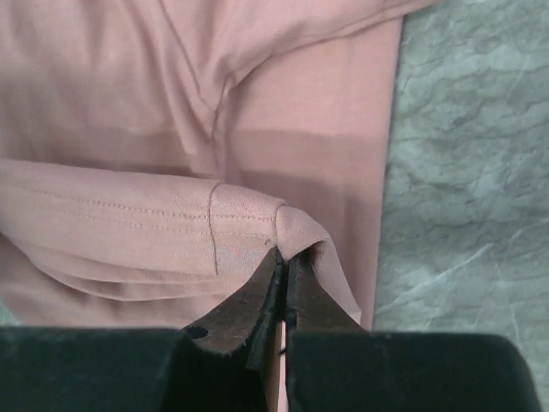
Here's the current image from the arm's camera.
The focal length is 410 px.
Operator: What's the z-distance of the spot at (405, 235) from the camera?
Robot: 19.5 cm
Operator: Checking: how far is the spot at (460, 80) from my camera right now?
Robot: 17.4 cm
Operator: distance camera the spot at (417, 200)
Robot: 19.0 cm
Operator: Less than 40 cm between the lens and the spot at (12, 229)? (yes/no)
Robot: yes
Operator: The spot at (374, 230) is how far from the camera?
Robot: 19.3 cm
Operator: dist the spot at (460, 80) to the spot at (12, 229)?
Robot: 20.7 cm
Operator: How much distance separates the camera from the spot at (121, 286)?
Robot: 18.3 cm
